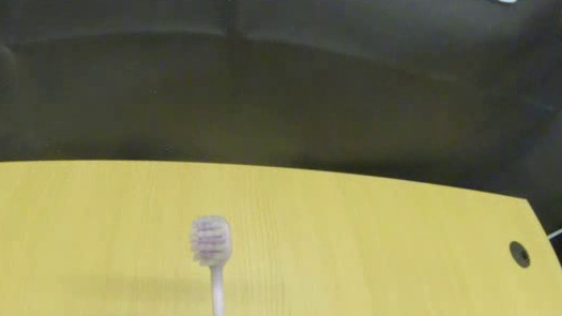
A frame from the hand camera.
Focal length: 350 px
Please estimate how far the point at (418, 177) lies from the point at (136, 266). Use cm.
roughly 54 cm

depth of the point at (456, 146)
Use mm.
roughly 607 mm

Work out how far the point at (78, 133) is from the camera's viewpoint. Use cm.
roughly 48 cm

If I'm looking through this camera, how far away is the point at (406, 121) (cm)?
roughly 56 cm

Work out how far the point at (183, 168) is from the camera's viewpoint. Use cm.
roughly 49 cm

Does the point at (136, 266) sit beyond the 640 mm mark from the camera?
no

